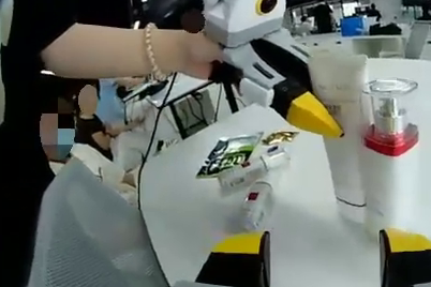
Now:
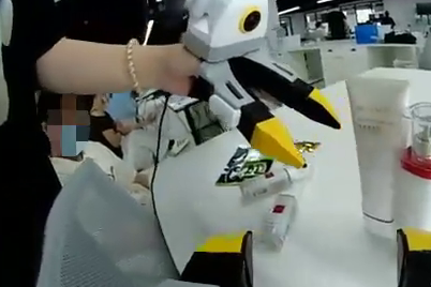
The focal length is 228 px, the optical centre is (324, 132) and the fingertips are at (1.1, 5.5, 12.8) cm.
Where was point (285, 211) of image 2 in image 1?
[259, 198]
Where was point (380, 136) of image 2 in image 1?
[343, 115]
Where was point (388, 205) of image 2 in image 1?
[358, 187]
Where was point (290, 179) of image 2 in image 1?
[265, 167]
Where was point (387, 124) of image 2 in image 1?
[349, 102]
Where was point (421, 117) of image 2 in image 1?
[381, 91]
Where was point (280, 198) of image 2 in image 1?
[254, 186]
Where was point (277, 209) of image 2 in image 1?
[251, 196]
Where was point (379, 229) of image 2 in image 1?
[352, 214]
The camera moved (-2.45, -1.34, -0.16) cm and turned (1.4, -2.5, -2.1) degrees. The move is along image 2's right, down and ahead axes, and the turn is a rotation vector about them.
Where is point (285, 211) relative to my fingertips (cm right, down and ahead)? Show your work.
Same point in image 1: (259, 198)
Lens distortion: too large to triangulate
Estimated depth ≈ 28.3 cm
Right of the camera ≈ -5.1 cm
Down from the camera ≈ 10.3 cm
From the fingertips = (right, down, depth) - fingertips = (-5.1, 10.3, 28.3) - (1.1, 5.5, 12.8) = (-6.2, 4.8, 15.5) cm
If I closed now, would that point be between the fingertips? no
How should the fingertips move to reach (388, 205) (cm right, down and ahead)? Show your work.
Same point in image 1: (358, 187)
Lens distortion: too large to triangulate
Estimated depth ≈ 22.5 cm
Right of the camera ≈ 6.7 cm
Down from the camera ≈ 7.7 cm
From the fingertips = (right, down, depth) - fingertips = (6.7, 7.7, 22.5) - (1.1, 5.5, 12.8) = (5.6, 2.2, 9.7) cm
If I closed now, would that point be between the fingertips? no
